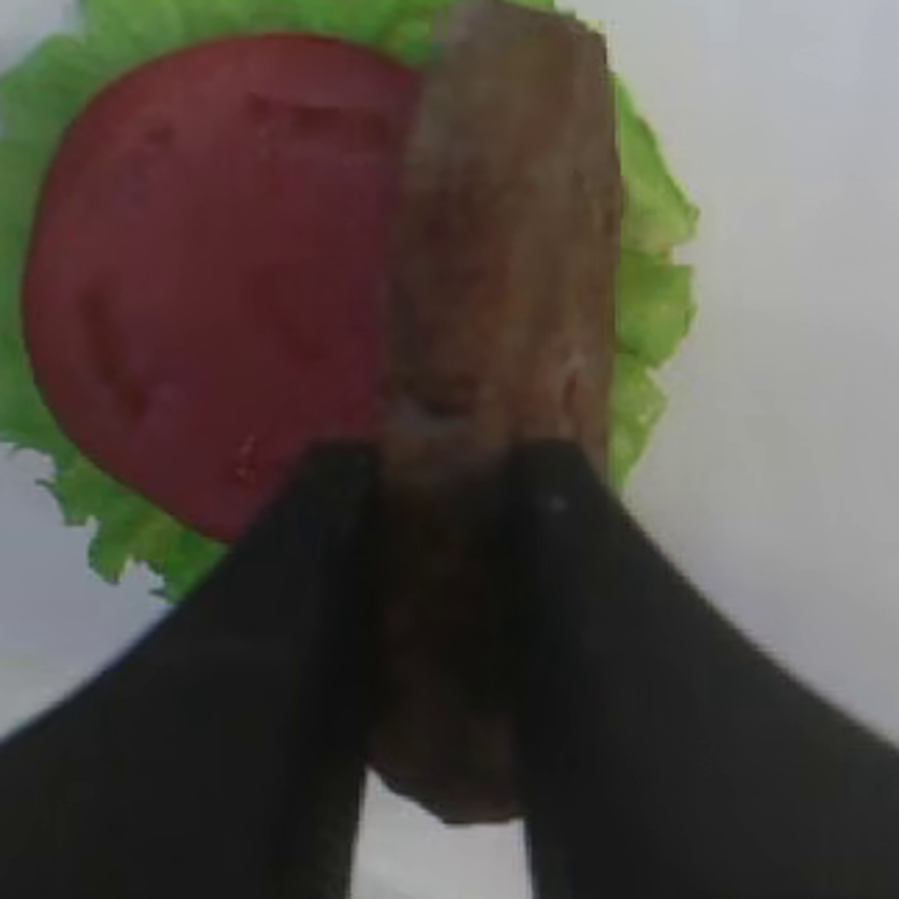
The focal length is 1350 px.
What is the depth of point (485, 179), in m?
0.118
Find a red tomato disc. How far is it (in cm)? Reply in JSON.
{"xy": [207, 290], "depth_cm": 21.8}
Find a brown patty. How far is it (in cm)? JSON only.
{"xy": [502, 313], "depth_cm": 11.6}
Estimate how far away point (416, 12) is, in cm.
21.4
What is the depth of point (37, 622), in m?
0.258
